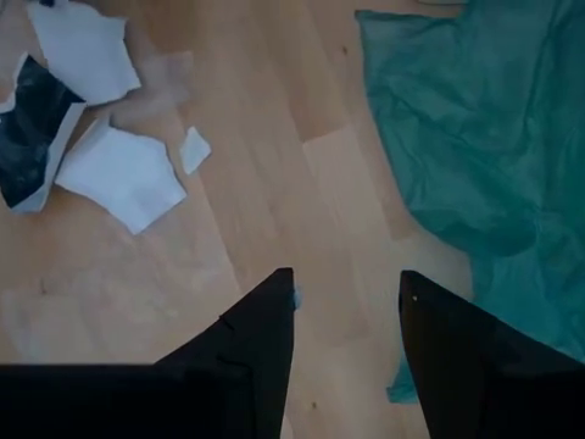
The range from the camera to the teal bag at [522, 159] is 11.4 in.
Of the two, the surface at [407, 296] and the surface at [568, 349], the one nearest the camera is the surface at [407, 296].
The surface at [564, 324] is at a depth of 9.8 in.
Relative to the camera, the surface at [379, 264] sits at a depth of 12.4 in.
